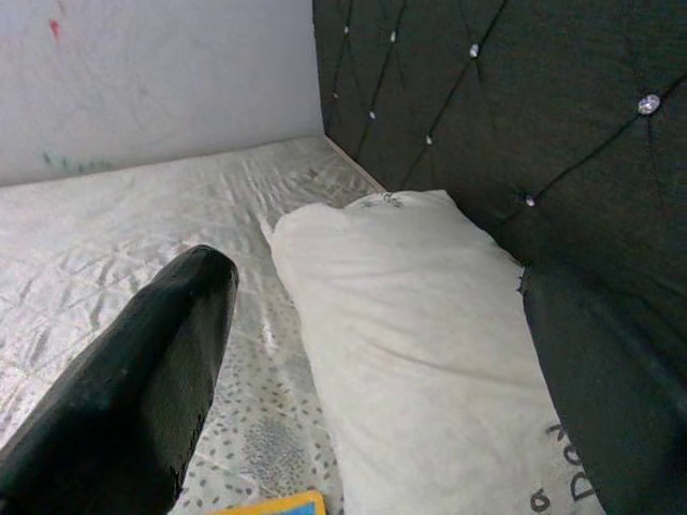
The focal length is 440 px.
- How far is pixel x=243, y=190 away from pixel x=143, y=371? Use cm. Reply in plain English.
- Just about 109.8 centimetres.
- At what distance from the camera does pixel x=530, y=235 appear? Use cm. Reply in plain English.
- It's 63.0 centimetres away.
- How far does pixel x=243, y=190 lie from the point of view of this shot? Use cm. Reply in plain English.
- Roughly 112.0 centimetres from the viewpoint.
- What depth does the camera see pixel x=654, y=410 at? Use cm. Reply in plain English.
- About 6.3 centimetres from the camera.
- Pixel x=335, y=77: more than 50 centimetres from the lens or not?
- Yes.
